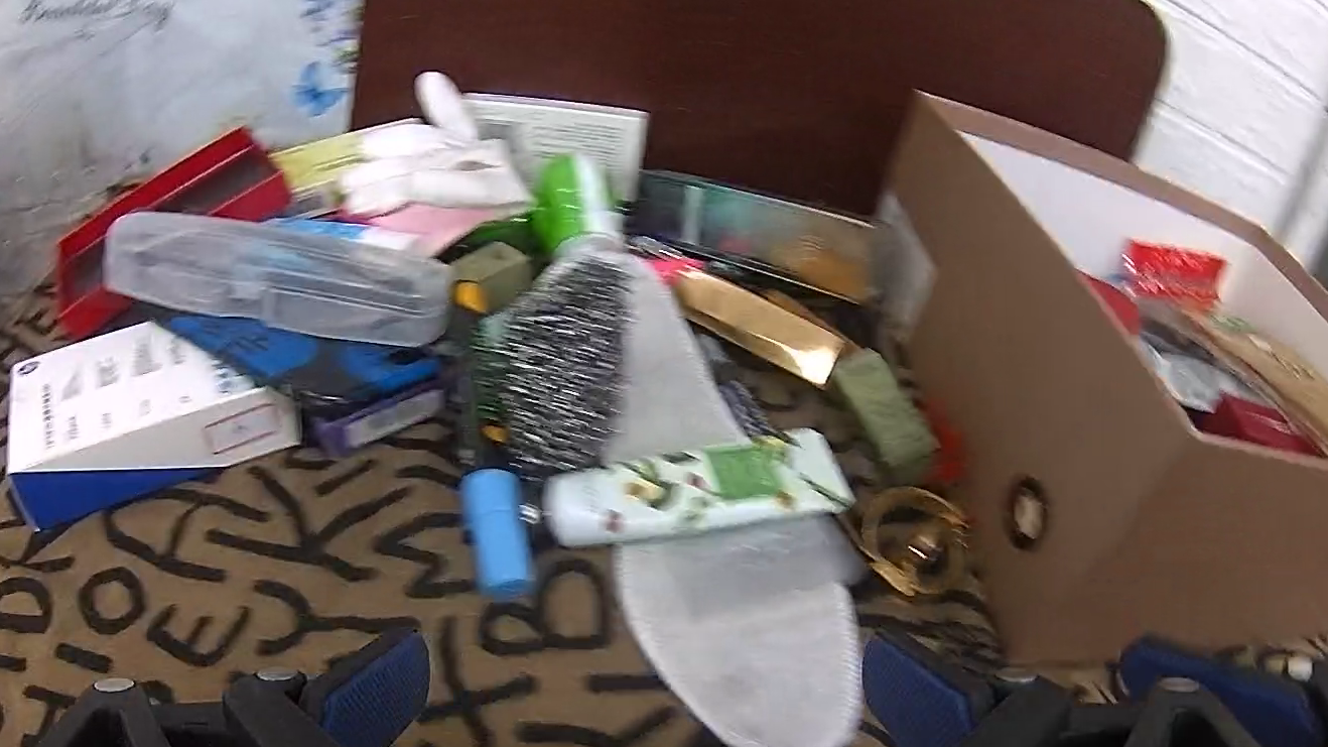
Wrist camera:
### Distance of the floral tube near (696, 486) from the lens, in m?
0.249 m

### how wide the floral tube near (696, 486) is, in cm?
2.9 cm

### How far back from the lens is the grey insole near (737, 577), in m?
0.242 m

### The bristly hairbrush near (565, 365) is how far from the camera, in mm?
247 mm

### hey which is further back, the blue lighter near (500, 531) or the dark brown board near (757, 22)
the dark brown board

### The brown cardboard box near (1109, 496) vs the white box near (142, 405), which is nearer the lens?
the brown cardboard box

